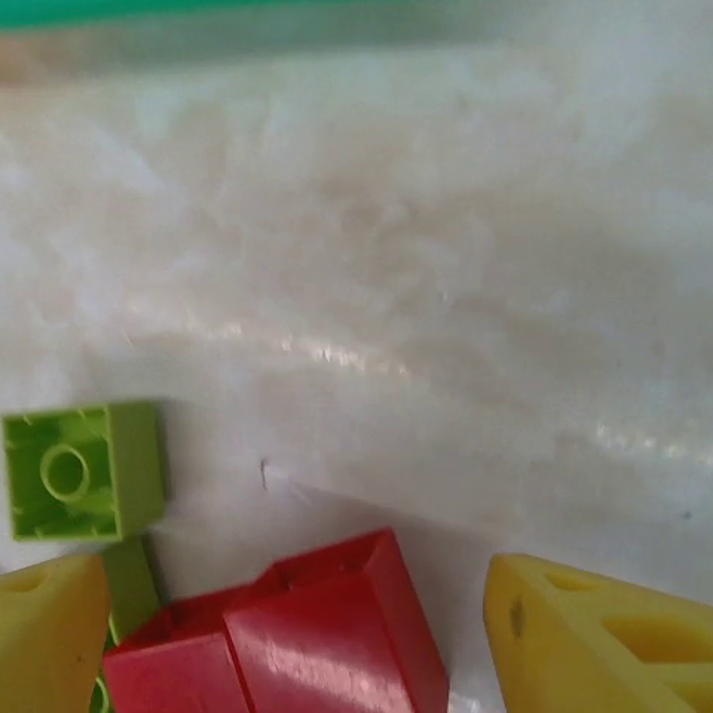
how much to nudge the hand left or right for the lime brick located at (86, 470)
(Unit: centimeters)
4.9 centimeters to the left, approximately.

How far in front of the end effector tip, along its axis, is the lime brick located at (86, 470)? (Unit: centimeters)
4.4 centimeters.

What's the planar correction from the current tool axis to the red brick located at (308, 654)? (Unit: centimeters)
Shift 0.2 centimeters to the right and 2.5 centimeters down.

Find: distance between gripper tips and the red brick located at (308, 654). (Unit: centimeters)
That's about 2.6 centimeters.

